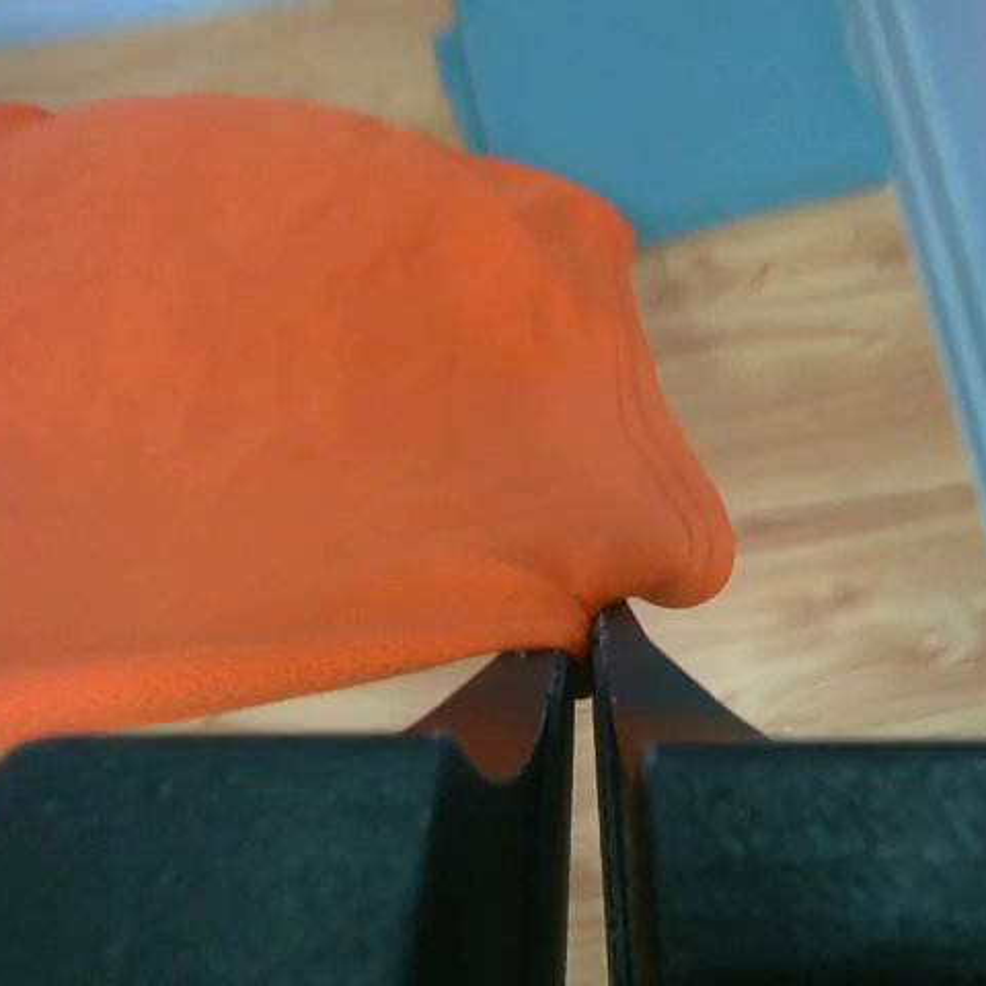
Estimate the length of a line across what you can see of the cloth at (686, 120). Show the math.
Physical span ≈ 29.1 cm
Opposite edges: (459, 120), (882, 120)
Span in pixels = 882 - 459 = 423 px
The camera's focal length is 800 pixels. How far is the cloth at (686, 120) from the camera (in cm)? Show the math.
Depth = focal length * physical span / span in pixels = 800 * 29.1 / 423 = 55.0 cm
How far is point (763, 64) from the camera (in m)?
0.541
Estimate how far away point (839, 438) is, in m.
0.522
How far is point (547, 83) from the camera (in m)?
0.535
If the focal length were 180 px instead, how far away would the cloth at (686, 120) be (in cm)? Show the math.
Depth = focal length * physical span / span in pixels = 180 * 29.1 / 423 = 12.4 cm
